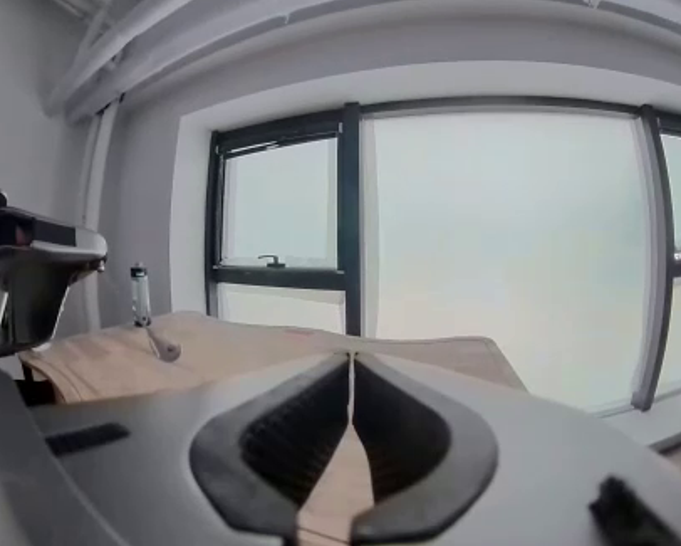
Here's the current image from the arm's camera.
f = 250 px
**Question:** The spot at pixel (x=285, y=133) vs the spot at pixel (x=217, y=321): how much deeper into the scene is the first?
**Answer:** ~8.2 inches.

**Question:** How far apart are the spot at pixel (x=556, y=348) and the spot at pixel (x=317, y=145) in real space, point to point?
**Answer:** ~64.8 inches.

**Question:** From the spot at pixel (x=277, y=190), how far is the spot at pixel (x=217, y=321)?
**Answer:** ~30.5 inches.

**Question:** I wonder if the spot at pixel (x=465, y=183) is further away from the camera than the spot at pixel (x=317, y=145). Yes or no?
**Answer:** No.

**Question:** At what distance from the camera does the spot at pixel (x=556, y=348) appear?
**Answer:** ~40.6 inches.

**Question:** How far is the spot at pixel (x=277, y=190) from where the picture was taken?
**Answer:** ~54.4 inches.

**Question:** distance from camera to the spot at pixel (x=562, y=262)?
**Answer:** ~38.6 inches.

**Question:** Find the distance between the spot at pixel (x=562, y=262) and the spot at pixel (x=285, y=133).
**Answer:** ~63.3 inches.

